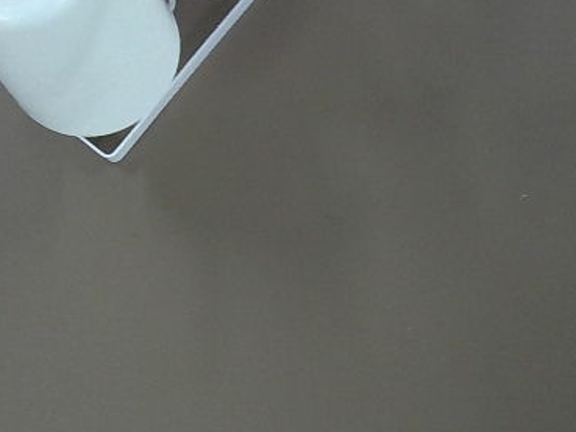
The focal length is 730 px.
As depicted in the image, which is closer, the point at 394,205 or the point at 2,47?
the point at 2,47

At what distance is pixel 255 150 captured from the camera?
382mm

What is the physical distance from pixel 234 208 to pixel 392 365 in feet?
0.37

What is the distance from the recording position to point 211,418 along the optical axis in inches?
14.48

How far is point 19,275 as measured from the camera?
0.37 m

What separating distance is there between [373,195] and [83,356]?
0.561ft

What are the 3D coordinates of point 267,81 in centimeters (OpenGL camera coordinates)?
(-1.1, 7.1, -38.5)

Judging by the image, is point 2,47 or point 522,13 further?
point 522,13

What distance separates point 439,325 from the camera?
1.226 ft

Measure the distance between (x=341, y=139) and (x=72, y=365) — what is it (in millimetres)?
181

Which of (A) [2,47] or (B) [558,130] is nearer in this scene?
(A) [2,47]

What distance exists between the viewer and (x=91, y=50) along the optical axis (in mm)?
248

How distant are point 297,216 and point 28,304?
0.479 ft

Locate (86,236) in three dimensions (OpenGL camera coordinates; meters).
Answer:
(-0.105, -0.011, -0.376)

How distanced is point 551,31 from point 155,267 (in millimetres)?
244

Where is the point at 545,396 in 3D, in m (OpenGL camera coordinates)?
(0.130, -0.091, -0.371)

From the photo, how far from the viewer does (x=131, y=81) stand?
276 millimetres

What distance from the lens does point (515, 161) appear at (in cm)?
38.3

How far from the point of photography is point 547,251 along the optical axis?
378 mm

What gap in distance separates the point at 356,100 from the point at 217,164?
0.265 ft

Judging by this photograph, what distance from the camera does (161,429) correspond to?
36.7 centimetres
